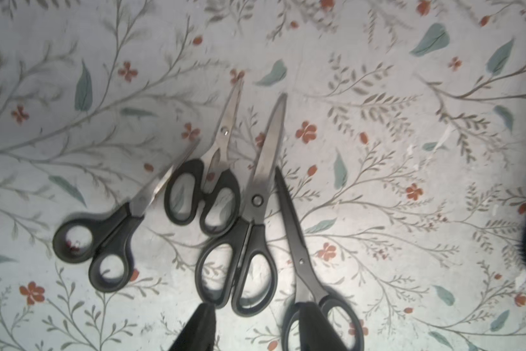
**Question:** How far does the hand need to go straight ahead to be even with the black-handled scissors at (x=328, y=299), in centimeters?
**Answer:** Around 5.9 cm

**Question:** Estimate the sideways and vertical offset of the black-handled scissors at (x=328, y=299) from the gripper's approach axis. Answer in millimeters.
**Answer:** 61 mm right, 68 mm down

